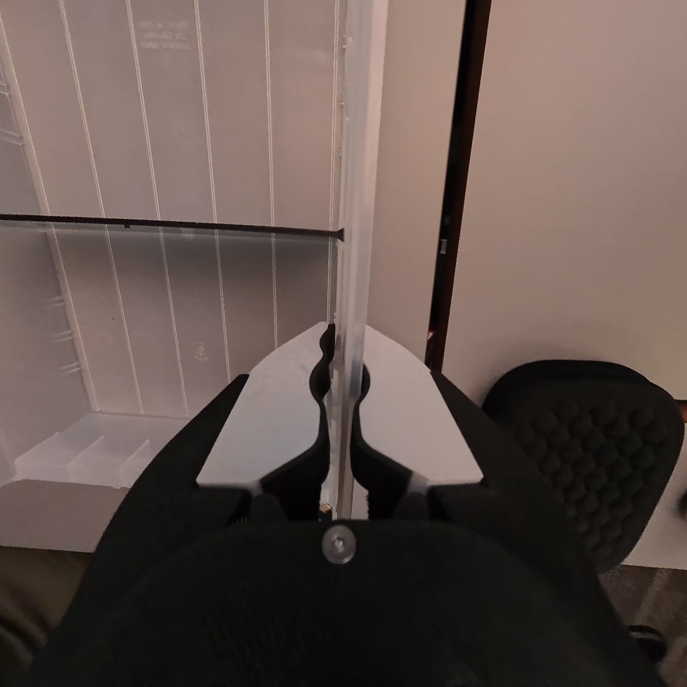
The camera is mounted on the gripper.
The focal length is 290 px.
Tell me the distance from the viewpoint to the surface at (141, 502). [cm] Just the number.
6.0
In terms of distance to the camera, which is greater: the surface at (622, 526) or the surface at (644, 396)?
surface at (622, 526)
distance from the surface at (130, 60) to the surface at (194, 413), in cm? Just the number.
21.1
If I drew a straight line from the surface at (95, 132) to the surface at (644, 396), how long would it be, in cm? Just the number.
37.1
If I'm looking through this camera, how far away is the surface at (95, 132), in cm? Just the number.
16.2
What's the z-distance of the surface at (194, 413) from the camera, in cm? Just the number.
21.6
